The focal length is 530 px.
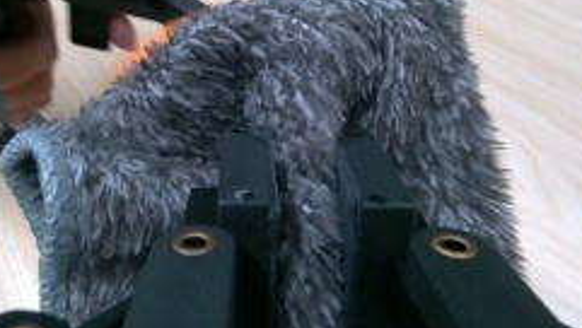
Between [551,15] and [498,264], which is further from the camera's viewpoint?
[551,15]

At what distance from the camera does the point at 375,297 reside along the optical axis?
0.08m

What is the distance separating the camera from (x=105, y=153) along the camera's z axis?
9.1 centimetres

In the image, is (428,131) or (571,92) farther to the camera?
(571,92)

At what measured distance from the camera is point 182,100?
0.10 metres

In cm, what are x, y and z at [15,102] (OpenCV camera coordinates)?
(-11.7, -2.6, 21.2)

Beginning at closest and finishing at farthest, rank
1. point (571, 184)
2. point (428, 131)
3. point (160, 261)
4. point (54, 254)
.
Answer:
point (160, 261), point (54, 254), point (428, 131), point (571, 184)

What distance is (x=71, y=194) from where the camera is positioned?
85mm

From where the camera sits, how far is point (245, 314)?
80 millimetres

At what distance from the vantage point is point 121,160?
91mm

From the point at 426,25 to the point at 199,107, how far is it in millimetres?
49

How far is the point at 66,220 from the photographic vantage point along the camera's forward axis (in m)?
0.08

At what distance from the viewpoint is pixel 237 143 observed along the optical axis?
3.54 inches

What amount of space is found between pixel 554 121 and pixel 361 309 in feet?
0.76

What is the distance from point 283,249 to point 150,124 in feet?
0.11

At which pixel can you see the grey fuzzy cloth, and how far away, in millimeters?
[310,59], 93 millimeters

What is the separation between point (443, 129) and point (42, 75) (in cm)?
17.6

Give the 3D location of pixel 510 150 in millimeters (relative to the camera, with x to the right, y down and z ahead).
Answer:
(106, -7, 266)
